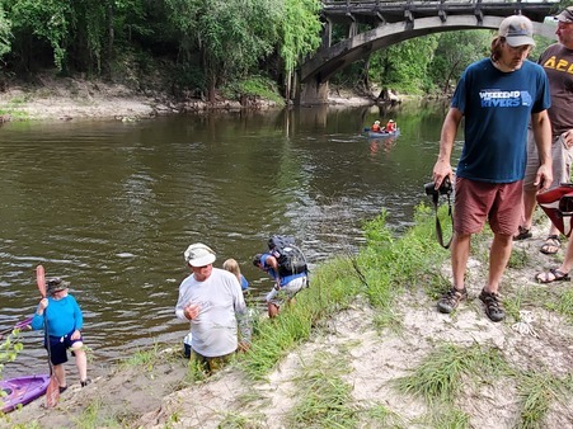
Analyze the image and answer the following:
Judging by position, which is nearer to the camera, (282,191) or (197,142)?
(282,191)

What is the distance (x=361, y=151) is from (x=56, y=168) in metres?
10.7

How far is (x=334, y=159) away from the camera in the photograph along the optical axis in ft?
61.9

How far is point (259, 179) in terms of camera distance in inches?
593

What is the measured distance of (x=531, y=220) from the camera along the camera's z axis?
5.30 meters

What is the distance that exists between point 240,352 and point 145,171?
39.1 feet

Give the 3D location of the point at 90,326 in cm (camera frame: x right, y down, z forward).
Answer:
(-255, 147, 707)

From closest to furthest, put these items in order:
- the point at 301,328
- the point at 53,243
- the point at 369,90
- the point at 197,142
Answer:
the point at 301,328, the point at 53,243, the point at 197,142, the point at 369,90

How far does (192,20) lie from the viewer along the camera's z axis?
94.6 feet

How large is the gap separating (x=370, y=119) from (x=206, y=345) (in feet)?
97.4

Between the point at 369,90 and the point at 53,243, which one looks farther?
the point at 369,90

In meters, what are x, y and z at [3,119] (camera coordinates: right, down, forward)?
(-12.37, -4.14, 23.84)

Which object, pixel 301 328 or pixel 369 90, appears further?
pixel 369 90

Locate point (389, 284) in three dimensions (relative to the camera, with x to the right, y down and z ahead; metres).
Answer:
(0.84, 0.58, 4.31)

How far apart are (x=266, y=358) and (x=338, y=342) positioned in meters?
0.51

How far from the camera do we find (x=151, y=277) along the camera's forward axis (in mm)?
8532

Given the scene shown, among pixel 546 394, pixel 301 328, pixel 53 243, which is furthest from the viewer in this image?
pixel 53 243

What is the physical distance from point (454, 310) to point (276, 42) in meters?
32.4

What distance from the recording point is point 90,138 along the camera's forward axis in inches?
806

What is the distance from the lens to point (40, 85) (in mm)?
27778

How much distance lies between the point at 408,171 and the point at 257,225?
7.40m

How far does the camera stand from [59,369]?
19.2ft

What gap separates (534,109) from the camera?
351cm
